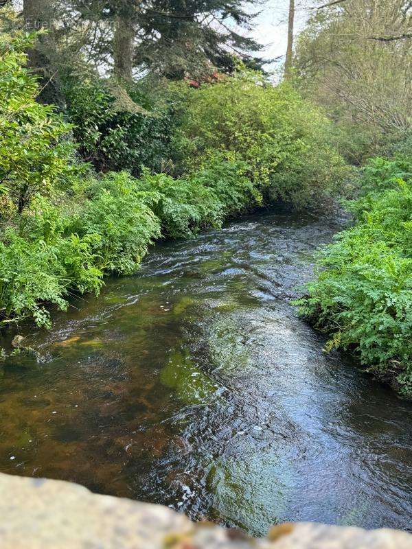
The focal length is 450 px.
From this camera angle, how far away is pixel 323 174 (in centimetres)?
1505

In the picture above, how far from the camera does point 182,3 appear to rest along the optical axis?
1546 cm

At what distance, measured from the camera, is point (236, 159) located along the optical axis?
14945 mm

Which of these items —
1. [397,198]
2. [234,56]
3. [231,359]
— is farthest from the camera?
[234,56]

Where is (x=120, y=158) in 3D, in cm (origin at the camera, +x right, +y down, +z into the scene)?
(-284, -387, 1495)

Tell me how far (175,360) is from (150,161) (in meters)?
11.5

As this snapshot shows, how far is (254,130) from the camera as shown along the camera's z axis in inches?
606

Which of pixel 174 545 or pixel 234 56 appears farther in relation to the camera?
pixel 234 56

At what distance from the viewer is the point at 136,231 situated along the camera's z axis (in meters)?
8.71

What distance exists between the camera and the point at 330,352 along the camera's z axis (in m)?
5.82

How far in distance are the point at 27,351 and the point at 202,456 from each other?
2.90 meters

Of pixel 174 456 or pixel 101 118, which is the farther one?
pixel 101 118

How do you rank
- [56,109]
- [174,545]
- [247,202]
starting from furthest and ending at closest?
[247,202], [56,109], [174,545]

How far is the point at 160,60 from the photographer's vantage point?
1574 centimetres

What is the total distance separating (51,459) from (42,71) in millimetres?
11393

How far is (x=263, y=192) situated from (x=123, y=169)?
507 cm

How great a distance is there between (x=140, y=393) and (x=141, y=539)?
14.0 ft

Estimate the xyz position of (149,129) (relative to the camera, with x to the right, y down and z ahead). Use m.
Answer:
(-1.99, -5.10, 15.80)

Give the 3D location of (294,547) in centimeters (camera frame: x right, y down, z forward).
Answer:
(12, 37, 62)

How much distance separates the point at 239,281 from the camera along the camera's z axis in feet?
28.5

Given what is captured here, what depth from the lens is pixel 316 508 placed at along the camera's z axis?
3.27 meters

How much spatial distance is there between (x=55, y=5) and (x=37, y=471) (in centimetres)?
1295

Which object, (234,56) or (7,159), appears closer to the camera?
(7,159)
